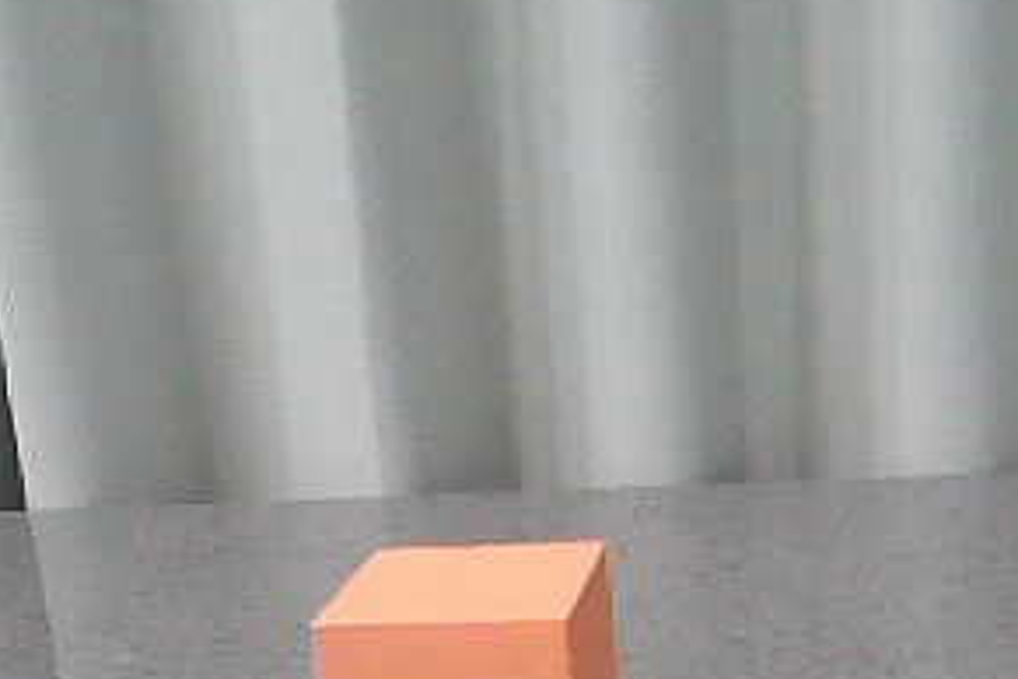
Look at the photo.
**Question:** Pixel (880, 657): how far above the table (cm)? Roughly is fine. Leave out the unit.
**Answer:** 0

